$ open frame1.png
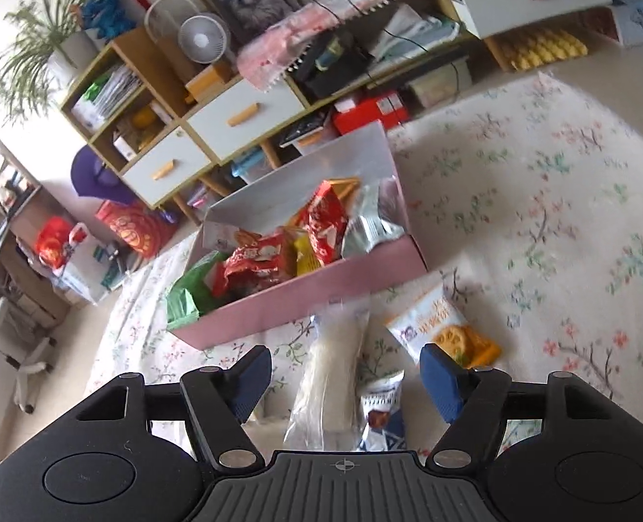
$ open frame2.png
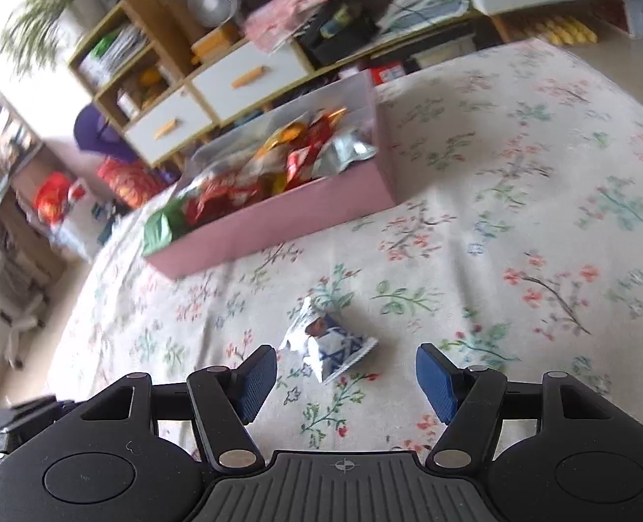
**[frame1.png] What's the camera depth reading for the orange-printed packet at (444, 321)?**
approx. 21.5cm

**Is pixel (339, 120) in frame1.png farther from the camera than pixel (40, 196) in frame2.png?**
no

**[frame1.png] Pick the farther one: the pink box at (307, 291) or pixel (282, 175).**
pixel (282, 175)

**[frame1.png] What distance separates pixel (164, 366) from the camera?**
approx. 37.2cm

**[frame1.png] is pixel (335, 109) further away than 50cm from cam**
yes

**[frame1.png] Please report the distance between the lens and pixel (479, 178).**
approx. 29.5cm

